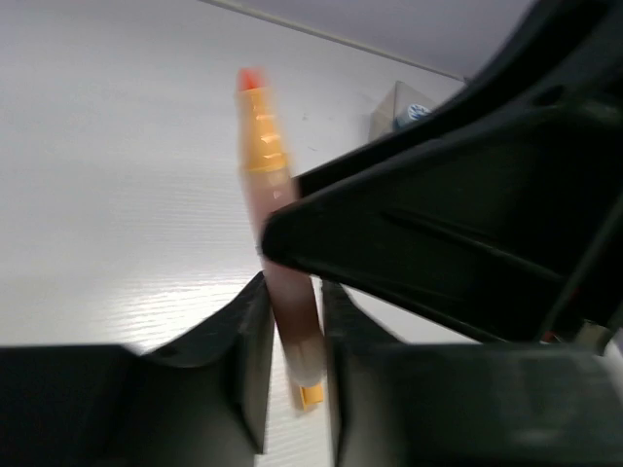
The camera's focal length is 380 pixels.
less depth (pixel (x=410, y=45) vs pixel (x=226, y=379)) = pixel (x=226, y=379)
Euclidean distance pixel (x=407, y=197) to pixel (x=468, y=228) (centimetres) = 1.8
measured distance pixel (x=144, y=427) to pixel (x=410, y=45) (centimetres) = 79.7
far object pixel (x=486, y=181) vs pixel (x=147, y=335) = pixel (x=147, y=335)
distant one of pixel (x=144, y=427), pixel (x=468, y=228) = pixel (x=468, y=228)
